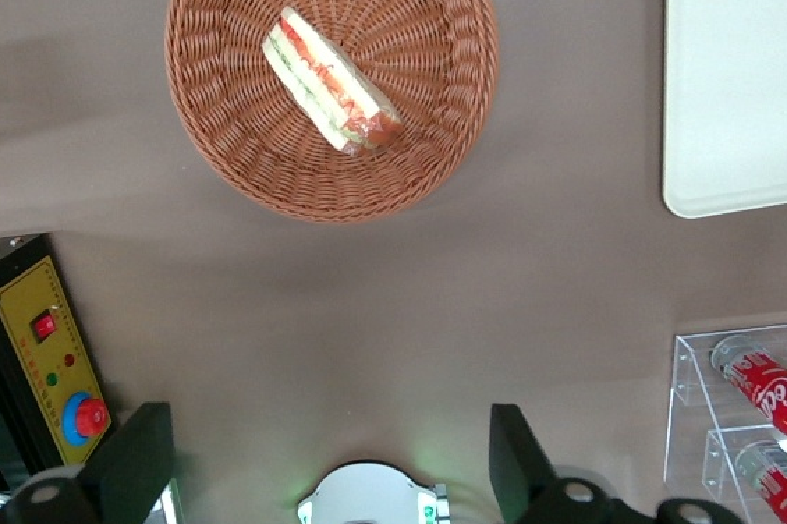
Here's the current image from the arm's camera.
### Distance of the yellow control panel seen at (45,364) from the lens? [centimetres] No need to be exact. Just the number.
56

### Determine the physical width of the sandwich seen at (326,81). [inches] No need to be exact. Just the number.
2

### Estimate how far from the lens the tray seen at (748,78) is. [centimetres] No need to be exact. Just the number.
53

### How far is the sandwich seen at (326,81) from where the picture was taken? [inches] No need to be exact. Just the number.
17

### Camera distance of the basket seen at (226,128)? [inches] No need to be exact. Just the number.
21

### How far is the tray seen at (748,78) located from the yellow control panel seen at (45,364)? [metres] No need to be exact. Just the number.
0.77

